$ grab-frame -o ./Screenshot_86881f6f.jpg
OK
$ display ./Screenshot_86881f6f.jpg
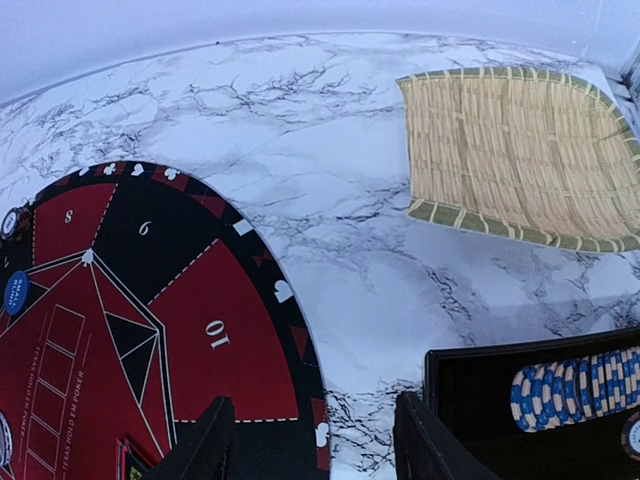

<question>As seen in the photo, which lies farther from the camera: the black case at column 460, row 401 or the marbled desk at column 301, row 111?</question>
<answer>the marbled desk</answer>
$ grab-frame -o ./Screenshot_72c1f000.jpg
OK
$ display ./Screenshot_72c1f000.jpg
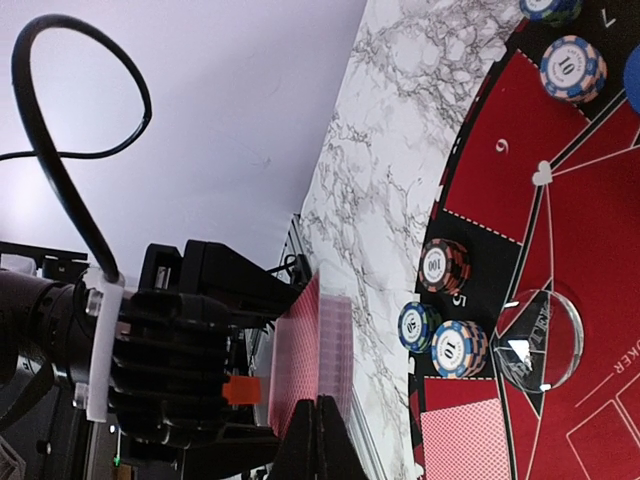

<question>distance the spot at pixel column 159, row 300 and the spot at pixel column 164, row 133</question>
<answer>around 59.0 centimeters</answer>
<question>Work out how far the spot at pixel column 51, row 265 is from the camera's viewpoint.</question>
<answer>around 34.4 centimeters</answer>
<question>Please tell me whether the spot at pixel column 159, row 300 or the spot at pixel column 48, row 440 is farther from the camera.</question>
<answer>the spot at pixel column 48, row 440</answer>
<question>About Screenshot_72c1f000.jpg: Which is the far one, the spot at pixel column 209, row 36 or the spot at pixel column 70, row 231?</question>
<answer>the spot at pixel column 70, row 231</answer>
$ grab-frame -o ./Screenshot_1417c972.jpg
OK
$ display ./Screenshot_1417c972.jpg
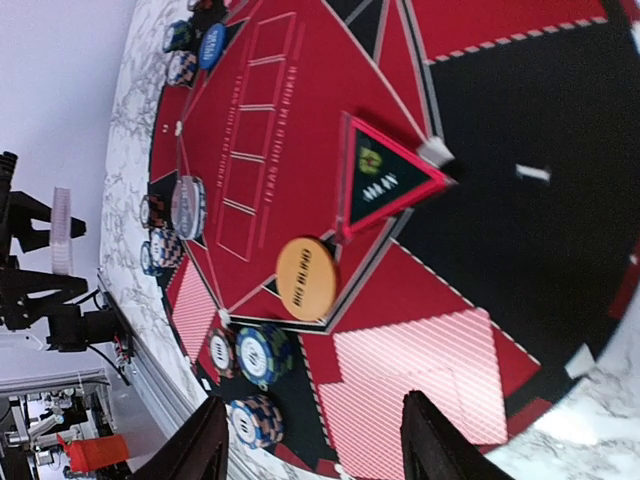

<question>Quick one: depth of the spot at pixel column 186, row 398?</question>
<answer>around 34.9 centimeters</answer>
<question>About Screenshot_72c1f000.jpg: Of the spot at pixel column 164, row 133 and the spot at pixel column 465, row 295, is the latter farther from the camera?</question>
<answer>no</answer>
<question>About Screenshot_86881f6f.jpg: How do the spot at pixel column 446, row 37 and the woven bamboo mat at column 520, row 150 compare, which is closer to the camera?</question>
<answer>the woven bamboo mat at column 520, row 150</answer>
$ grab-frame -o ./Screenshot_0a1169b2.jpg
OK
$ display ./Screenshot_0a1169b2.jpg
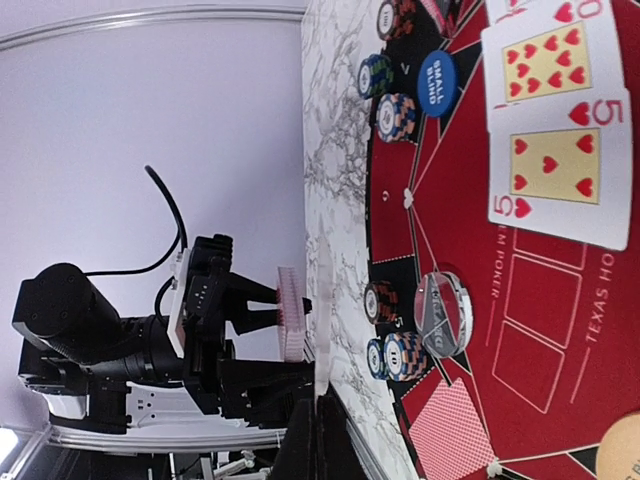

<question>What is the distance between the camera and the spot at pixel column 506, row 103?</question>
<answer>around 15.4 centimeters</answer>
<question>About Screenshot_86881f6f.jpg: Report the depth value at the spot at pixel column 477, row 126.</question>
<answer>around 23.7 centimeters</answer>
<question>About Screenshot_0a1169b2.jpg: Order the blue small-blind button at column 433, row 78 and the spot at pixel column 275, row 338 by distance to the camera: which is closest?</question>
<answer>the blue small-blind button at column 433, row 78</answer>
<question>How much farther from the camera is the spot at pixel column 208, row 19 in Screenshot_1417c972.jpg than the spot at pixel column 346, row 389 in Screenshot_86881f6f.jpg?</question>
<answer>10.9 centimeters</answer>
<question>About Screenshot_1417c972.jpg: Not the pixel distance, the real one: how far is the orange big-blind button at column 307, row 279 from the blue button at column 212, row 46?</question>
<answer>around 24.2 centimeters</answer>
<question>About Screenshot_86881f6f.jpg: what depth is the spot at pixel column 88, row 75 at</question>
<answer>around 40.9 centimeters</answer>
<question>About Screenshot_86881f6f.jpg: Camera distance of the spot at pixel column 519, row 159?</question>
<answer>around 22.9 centimeters</answer>
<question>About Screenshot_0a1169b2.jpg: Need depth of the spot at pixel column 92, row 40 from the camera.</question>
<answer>around 59.4 centimeters</answer>
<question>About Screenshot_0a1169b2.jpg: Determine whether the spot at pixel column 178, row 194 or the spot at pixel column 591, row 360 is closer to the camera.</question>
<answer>the spot at pixel column 591, row 360</answer>
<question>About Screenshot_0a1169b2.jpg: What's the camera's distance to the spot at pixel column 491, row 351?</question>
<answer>around 17.4 centimeters</answer>
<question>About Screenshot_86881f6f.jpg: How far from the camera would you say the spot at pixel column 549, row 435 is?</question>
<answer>around 14.3 centimeters</answer>
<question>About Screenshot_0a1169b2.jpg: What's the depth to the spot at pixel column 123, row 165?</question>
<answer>around 64.8 centimeters</answer>
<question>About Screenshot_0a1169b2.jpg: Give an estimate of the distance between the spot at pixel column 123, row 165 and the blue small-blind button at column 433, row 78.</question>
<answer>around 65.2 centimeters</answer>
